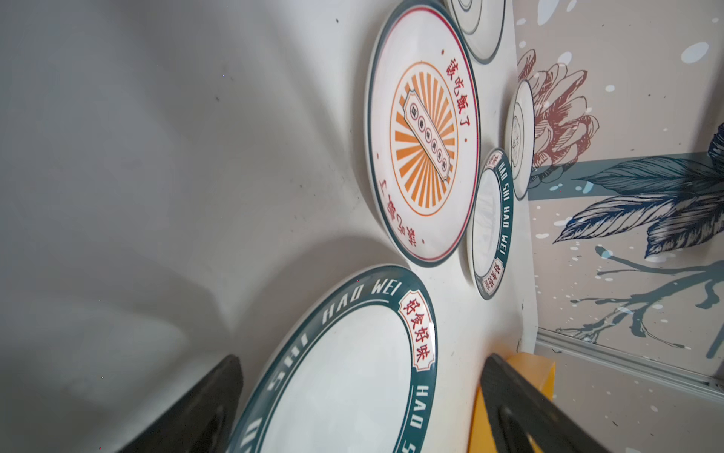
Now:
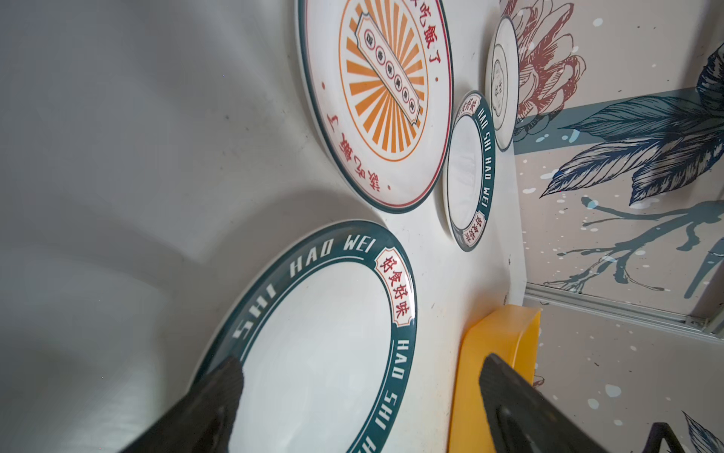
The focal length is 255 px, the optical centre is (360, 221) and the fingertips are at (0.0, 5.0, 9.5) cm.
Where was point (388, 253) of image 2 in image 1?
[413, 295]
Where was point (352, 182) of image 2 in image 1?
[396, 240]
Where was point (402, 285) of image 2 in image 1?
[424, 328]
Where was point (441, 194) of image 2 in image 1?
[465, 243]
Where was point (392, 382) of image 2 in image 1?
[410, 431]
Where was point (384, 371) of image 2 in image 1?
[403, 419]
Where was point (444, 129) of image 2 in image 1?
[470, 185]
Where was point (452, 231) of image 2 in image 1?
[474, 279]
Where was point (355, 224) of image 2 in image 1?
[385, 269]
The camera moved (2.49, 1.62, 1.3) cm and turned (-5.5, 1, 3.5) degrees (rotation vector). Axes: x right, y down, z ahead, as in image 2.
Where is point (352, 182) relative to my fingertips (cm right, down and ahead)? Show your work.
In image 1: (396, 240)
Lens distortion: small
Without the rotation = (396, 240) rotated by (5.5, -1, -3.5) degrees = (392, 213)
Disparity in x = 392 - 352 = 40 px
Pixels from centre = 392 - 360 = 32 px
Depth = (focal length * move right - pixels from centre * move ahead) / disparity = (255 * 2.49 - 32 * 1.3) / 40 = (634.95 - 41.6) / 40 = 593.35 / 40 = 14.8 cm
Right of the camera ~ -0.5 cm
Down from the camera ~ -2.1 cm
From the fingertips = (right, down, depth) - fingertips = (-0.5, -2.1, 14.8) - (0.0, 5.0, 9.5) = (-0.5, -7.1, 5.3) cm
Would closing now pinch that exact spot? no
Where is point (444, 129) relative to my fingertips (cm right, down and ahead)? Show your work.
In image 1: (470, 185)
Lens distortion: small, but non-square pixels can throw off triangulation
Depth by eye ~ 24.5 cm
Right of the camera ~ 8.0 cm
Down from the camera ~ -8.3 cm
From the fingertips = (right, down, depth) - fingertips = (8.0, -8.3, 24.5) - (0.0, 5.0, 9.5) = (8.0, -13.3, 15.0) cm
Would closing now pinch that exact spot? no
